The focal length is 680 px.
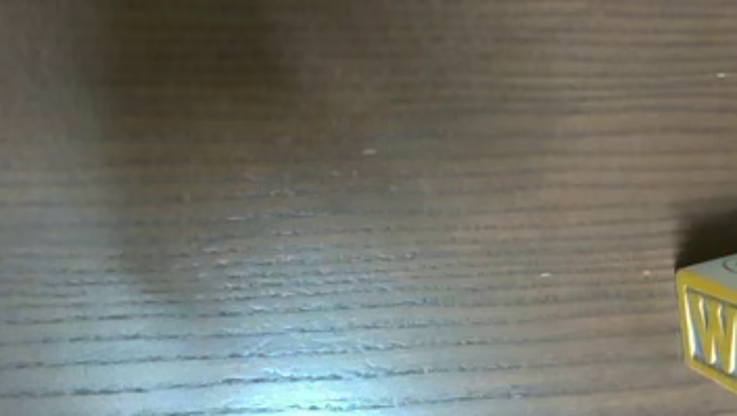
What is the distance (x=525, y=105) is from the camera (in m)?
0.176

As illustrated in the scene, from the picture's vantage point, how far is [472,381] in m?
0.182

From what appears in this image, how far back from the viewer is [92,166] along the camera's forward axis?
0.519ft

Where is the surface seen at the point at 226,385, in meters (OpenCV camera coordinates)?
(-0.035, 0.045, 0.170)

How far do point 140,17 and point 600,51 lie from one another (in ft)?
0.376

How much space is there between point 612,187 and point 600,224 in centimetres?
1.1

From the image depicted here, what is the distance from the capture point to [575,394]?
189mm

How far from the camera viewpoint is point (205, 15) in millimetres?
159

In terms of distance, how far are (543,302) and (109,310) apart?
0.111 metres

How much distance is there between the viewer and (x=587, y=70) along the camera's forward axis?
0.178 meters

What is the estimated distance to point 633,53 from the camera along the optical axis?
17.9cm

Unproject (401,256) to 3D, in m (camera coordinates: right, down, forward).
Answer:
(0.009, 0.012, 0.174)

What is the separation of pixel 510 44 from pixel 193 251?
9.4 centimetres

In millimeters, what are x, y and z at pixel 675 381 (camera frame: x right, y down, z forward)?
(91, 51, 195)

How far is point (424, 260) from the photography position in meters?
0.176

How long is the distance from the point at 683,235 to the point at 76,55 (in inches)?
6.47

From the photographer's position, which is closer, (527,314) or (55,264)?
(55,264)

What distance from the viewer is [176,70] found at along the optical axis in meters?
0.159

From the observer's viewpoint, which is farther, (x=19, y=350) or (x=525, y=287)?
(x=525, y=287)

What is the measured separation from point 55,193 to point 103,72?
0.030 metres
